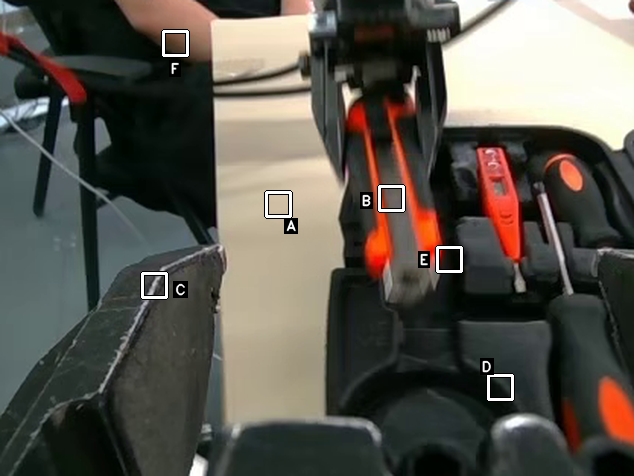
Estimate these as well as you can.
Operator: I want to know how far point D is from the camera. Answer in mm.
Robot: Looks like 200 millimetres.
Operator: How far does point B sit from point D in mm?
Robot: Just about 80 millimetres.
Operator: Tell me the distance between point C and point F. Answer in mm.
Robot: Around 911 millimetres.
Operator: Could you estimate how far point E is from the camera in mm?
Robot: Somewhere near 264 millimetres.
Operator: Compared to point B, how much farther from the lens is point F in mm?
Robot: Around 688 millimetres, I think.
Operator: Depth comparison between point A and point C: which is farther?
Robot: Point A is the more distant one.
